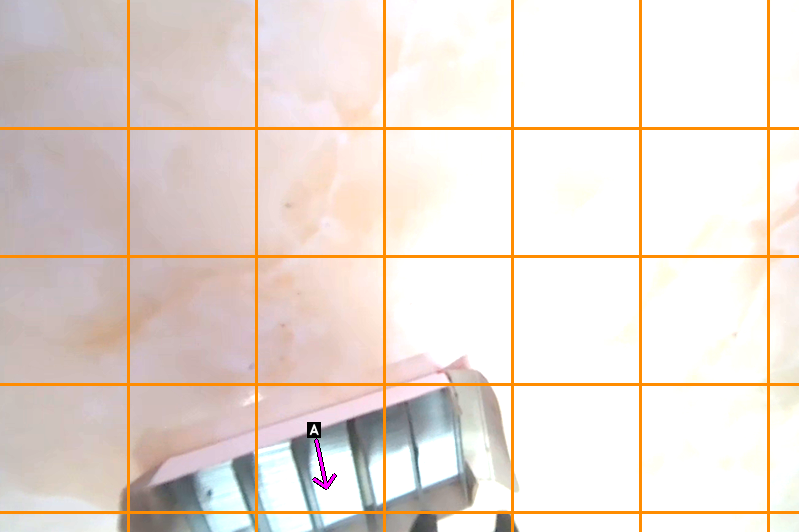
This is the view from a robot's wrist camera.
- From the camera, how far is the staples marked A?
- Roughly 10.9 cm.
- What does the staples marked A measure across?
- Roughly 1.1 cm.
